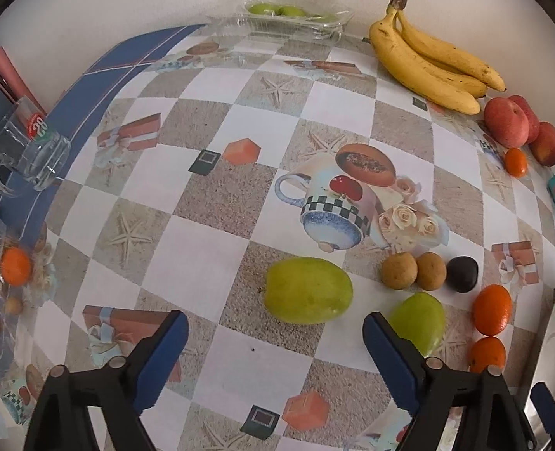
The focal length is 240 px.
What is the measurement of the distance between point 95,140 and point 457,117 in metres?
0.44

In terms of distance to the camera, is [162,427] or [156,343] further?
[162,427]

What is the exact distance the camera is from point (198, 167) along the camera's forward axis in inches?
7.34

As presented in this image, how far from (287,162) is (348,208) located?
0.06 meters

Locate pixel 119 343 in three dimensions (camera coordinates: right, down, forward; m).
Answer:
(-0.120, 0.087, 0.135)

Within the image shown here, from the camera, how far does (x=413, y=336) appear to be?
0.358 ft

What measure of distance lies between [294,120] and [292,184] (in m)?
0.07

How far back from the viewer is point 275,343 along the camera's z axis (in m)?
0.14

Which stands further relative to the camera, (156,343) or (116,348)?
(116,348)

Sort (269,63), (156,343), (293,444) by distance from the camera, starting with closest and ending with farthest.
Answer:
(156,343), (293,444), (269,63)

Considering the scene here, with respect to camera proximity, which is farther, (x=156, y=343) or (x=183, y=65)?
(x=183, y=65)

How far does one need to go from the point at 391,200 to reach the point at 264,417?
0.18 meters

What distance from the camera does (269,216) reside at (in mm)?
169

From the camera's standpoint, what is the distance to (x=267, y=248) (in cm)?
16.1

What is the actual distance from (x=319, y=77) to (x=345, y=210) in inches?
6.42

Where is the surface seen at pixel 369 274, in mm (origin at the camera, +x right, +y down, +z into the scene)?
(63, 33, 153)

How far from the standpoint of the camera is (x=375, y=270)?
15.4 centimetres

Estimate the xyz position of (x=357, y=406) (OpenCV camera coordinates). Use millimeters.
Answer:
(55, 119, 119)

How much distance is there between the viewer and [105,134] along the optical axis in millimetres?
213

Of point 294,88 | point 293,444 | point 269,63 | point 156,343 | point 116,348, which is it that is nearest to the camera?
point 156,343

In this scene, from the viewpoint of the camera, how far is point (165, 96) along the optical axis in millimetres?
220

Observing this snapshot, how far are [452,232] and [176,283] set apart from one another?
0.22 m

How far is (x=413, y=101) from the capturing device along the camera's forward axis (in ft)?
0.70
